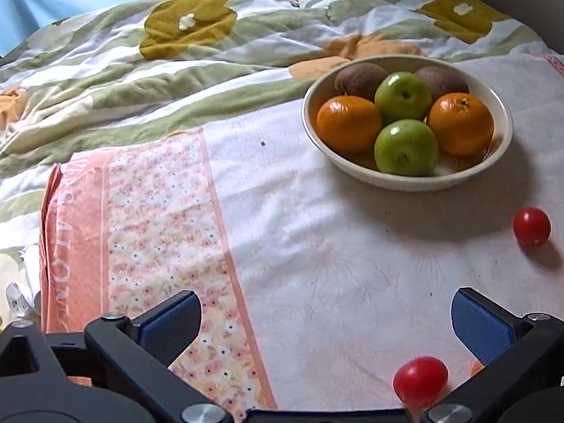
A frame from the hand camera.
width of the green apple seen at column 406, row 148 in scene (meters): 0.05
the big orange seen at column 347, row 123 z distance from camera (meters): 0.35
the green apple seen at column 406, row 148/the red tomato seen at column 422, row 378 farther from lens: green apple
